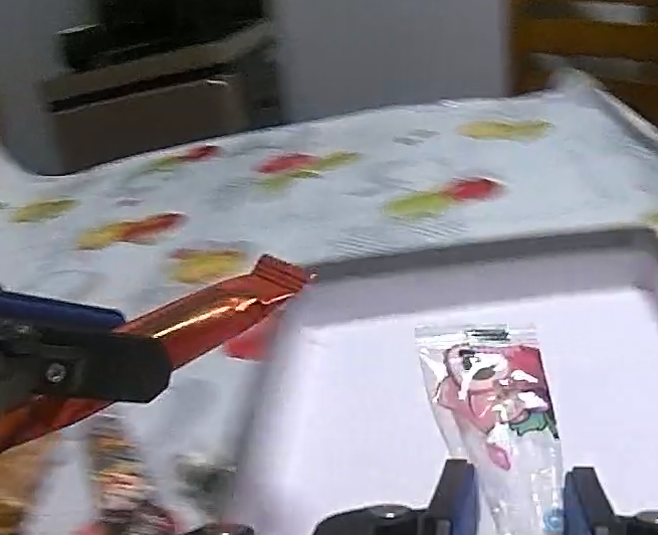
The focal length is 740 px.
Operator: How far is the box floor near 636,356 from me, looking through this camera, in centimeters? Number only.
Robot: 32.5
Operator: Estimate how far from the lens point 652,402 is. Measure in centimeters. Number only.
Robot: 29.2
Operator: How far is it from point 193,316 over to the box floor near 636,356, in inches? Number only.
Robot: 8.4
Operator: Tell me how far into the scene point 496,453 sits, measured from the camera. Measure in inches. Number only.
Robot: 6.1
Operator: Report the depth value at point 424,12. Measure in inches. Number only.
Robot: 60.6
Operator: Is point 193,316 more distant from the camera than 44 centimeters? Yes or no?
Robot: No
